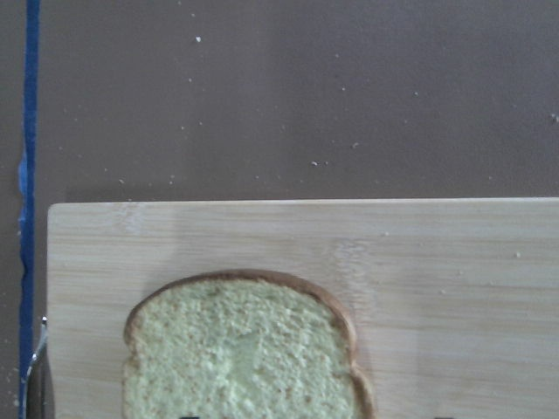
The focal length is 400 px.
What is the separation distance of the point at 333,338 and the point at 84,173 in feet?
0.553

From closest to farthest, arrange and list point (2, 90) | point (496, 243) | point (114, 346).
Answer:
point (496, 243)
point (114, 346)
point (2, 90)

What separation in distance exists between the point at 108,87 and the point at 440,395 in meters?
0.232

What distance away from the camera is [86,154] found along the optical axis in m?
0.234

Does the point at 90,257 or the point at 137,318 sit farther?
the point at 90,257

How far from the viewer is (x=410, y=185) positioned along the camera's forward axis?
7.49 inches

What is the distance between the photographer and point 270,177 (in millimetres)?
207

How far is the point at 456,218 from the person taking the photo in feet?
0.564

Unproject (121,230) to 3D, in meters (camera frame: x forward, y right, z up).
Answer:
(0.211, -0.083, -0.011)

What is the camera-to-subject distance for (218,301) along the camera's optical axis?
0.581 ft

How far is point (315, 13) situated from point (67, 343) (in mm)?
217

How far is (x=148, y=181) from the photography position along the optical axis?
0.735 feet

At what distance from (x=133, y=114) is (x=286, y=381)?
0.162 metres

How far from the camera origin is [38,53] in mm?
244

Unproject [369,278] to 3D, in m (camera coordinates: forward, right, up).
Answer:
(0.180, 0.040, -0.031)

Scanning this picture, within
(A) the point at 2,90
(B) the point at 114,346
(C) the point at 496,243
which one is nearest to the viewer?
(C) the point at 496,243

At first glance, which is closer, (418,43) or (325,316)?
(325,316)

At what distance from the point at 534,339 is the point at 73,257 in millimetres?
223

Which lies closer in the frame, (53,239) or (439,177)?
(439,177)

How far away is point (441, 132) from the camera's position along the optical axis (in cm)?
18.7

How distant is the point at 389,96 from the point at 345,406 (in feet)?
0.460

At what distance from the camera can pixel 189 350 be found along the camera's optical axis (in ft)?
0.591

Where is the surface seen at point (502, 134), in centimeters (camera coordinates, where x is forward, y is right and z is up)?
(18.1, 10.0, 3.3)
